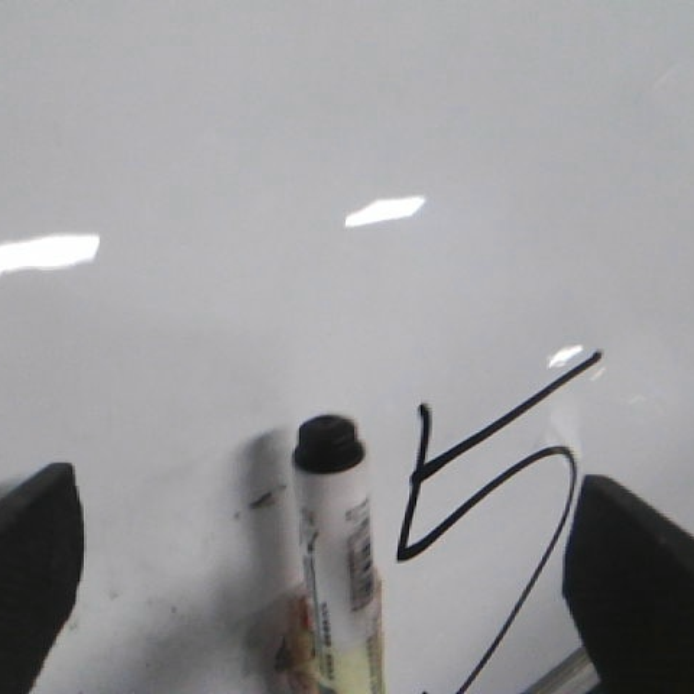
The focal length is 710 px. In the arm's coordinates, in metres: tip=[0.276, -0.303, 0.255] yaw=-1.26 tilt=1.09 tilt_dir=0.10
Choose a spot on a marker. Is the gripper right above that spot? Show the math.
Marker: pixel (339, 550)
Where the gripper would land: (196, 641)
Error right in the image ≈ 0.023 m
Error up in the image ≈ 0.015 m
Image right, in the arm's axes = (cos(yaw), sin(yaw)) = (cos(-1.26), sin(-1.26)) = (0.306, -0.952)
Image up, in the arm's axes = (-sin(yaw), cos(yaw)) = (0.952, 0.306)
Move = error right · image right + error up · image up = 0.023 · (0.306, -0.952) + 0.015 · (0.952, 0.306) = (0.021, -0.017) m
New position = tip + move = (0.276, -0.303) + (0.021, -0.017) = (0.297, -0.320) m
Length of the move = √(0.021² + (-0.017)²) = 0.027 m
Lined up (within 0.02 m)? 0.027 ≥ 0.02, so no
